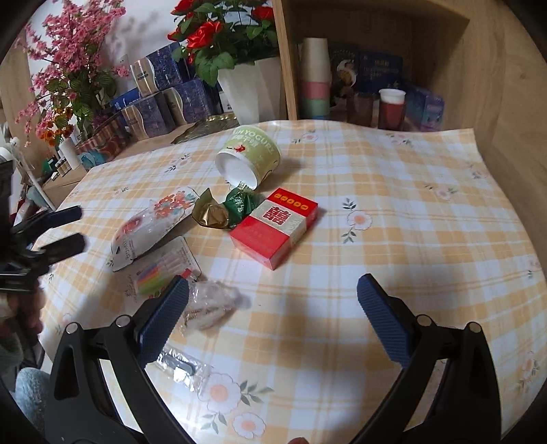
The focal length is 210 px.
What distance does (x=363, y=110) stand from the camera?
431 mm

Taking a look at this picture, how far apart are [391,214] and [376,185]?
0.057m

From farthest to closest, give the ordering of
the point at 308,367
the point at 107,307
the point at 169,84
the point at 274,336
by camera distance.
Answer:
the point at 169,84, the point at 107,307, the point at 274,336, the point at 308,367

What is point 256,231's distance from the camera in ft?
0.711

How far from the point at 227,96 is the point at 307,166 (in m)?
0.287

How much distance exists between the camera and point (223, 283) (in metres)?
0.204

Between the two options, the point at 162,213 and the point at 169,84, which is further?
the point at 169,84

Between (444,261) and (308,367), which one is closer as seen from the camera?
(308,367)

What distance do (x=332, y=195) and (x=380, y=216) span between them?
0.233 ft

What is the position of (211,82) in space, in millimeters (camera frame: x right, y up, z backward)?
(-119, 259, -326)

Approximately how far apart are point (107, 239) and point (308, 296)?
0.329 meters

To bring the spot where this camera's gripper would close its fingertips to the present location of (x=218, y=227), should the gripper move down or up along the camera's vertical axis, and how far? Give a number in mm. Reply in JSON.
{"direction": "up", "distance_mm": 27}

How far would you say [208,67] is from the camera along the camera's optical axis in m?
0.310

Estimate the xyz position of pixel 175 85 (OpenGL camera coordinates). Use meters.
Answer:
(-0.345, 0.466, -0.569)

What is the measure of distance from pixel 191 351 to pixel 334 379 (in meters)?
0.128

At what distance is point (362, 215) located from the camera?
240 mm

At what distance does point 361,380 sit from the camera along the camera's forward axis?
121 millimetres

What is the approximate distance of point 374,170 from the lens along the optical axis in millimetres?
294

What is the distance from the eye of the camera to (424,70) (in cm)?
40.0

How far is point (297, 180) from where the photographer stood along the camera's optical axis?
0.306 meters

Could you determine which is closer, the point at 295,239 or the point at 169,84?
the point at 295,239

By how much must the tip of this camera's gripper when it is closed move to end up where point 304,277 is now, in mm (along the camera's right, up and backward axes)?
(28, -21, -69)

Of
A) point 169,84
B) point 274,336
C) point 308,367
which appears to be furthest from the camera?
point 169,84

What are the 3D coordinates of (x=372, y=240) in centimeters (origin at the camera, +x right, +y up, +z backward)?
(10.9, -2.3, -21.4)

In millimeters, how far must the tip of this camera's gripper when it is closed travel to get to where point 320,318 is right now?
75

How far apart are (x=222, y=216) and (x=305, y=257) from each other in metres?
0.103

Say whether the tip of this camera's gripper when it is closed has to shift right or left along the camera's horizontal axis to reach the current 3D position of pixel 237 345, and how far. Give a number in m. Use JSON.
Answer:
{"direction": "left", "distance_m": 0.033}
